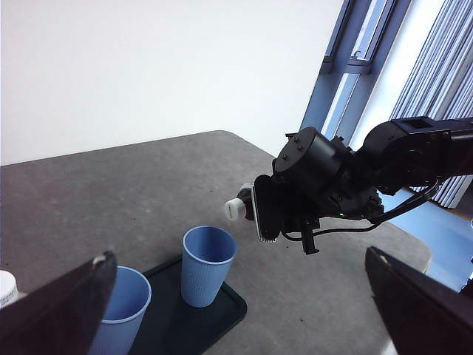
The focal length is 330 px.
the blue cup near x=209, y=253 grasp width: 7.1cm
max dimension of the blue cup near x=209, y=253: 12.4cm
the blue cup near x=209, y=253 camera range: 55.2cm
